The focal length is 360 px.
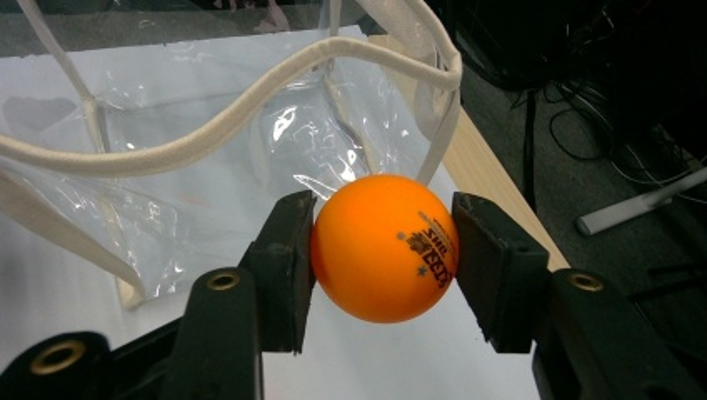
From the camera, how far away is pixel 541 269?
0.071 m

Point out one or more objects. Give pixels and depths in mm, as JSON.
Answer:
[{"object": "orange ball", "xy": [384, 247], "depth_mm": 82}]

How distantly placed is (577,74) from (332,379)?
1.852 metres

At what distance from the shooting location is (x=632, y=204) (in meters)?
1.326

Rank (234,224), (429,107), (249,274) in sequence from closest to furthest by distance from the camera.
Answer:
(249,274), (429,107), (234,224)

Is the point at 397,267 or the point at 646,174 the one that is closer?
the point at 397,267

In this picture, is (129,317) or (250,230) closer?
(129,317)

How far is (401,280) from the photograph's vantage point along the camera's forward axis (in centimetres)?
8.1

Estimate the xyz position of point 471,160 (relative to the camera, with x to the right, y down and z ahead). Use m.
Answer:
(0.148, -0.048, 0.454)

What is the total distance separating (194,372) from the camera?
4.8 centimetres

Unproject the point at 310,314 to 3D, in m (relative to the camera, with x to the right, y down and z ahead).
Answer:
(-0.035, 0.096, 0.303)

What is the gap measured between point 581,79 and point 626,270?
36.39 inches

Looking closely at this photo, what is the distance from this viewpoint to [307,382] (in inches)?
10.93

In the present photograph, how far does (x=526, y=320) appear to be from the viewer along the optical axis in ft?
0.244

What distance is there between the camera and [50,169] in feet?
0.355

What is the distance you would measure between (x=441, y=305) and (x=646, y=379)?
0.299 metres

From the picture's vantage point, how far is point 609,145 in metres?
1.500

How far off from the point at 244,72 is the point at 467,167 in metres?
0.285
